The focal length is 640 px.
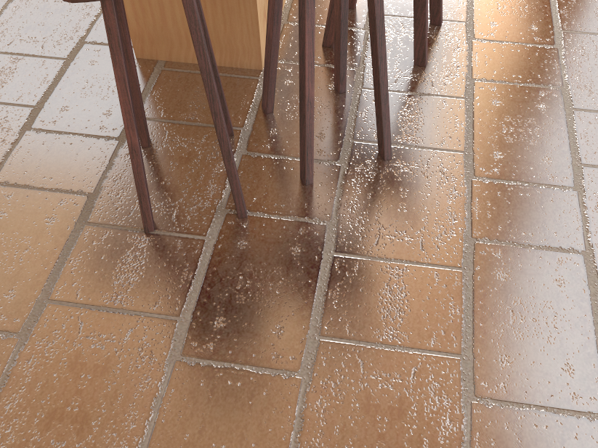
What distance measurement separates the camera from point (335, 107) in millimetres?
2472

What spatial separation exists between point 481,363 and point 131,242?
3.73 feet

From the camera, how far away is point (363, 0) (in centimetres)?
293

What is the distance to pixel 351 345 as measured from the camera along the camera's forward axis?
72.2 inches

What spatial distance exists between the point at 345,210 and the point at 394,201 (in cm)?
17

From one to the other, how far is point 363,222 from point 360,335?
0.42m

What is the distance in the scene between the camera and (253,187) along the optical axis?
87.4 inches

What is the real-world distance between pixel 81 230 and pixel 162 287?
1.21ft

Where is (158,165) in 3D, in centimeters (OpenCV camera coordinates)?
(-50, -21, 230)

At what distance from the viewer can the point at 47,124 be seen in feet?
8.03

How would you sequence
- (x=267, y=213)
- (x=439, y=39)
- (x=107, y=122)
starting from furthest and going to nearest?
1. (x=439, y=39)
2. (x=107, y=122)
3. (x=267, y=213)

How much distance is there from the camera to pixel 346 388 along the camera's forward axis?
1.75 meters

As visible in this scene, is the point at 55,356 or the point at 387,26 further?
the point at 387,26

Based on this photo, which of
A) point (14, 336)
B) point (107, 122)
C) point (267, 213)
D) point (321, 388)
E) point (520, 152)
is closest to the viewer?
point (321, 388)

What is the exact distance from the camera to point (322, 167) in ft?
7.46

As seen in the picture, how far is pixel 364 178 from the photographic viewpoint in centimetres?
223

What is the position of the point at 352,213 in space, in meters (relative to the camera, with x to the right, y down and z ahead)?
(0.18, -0.03, 2.14)

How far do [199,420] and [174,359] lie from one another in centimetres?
20

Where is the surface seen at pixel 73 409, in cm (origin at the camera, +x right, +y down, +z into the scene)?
(-60, 49, 174)

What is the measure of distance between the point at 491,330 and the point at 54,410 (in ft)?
4.01

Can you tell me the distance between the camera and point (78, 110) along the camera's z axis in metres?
2.50

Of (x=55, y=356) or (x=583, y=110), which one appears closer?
(x=55, y=356)
